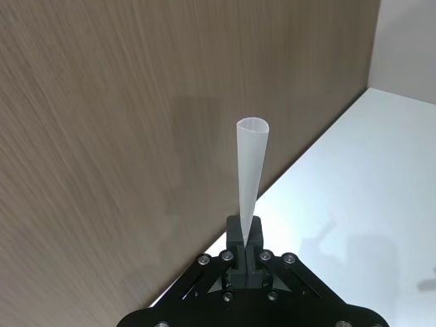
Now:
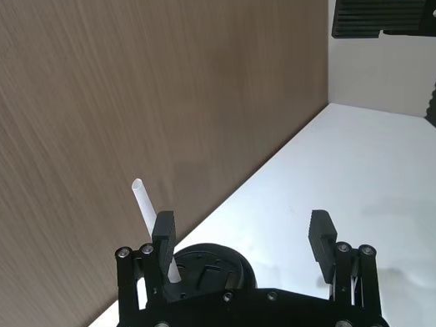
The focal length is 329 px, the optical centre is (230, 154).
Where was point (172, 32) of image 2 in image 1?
[228, 31]
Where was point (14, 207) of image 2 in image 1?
[68, 228]
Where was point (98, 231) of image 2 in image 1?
[144, 239]
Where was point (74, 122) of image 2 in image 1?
[126, 138]
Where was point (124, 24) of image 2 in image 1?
[180, 28]
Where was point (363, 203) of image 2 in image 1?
[407, 212]
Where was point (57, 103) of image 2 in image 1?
[111, 120]
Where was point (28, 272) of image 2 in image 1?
[80, 285]
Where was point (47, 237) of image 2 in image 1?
[98, 251]
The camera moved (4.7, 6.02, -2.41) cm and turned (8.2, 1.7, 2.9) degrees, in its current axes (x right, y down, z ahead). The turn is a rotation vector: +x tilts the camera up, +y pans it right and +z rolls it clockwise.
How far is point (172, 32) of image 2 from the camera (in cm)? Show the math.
In image 1: (228, 31)
Lens distortion: small
Without the rotation = (228, 31) rotated by (-8.2, -1.7, -2.9) degrees = (214, 83)
Parallax in y = 83 - 32 = 51 px
Pixels from centre = 83 - 154 = -71 px
Depth = (focal length × move down - pixels from centre × move ahead) / parallax = (329 × 6.02 - (-71) × (-2.41)) / 51 = (1980.58 - 171.11) / 51 = 1809.47 / 51 = 35.5 cm
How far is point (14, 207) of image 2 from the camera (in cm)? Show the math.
In image 1: (68, 228)
Lens distortion: small
Without the rotation = (68, 228) rotated by (-8.2, -1.7, -2.9) degrees = (53, 290)
Parallax in y = 290 - 207 = 83 px
Pixels from centre = 290 - 154 = 136 px
Depth = (focal length × move down - pixels from centre × move ahead) / parallax = (329 × 6.02 - 136 × (-2.41)) / 83 = (1980.58 - (-327.76)) / 83 = 2308.34 / 83 = 27.8 cm
